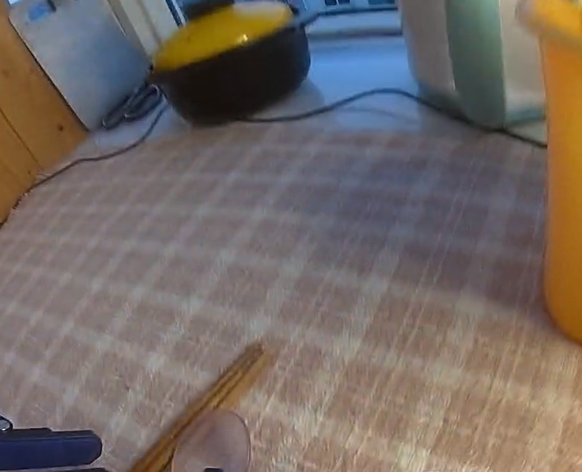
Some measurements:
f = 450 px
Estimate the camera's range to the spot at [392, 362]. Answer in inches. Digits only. 7.4
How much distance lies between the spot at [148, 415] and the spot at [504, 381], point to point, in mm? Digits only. 170
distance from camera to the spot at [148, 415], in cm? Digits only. 20.7
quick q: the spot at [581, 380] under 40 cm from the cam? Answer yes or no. Yes.
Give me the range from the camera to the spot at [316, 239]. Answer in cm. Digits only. 26.2
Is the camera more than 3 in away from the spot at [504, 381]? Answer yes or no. Yes.
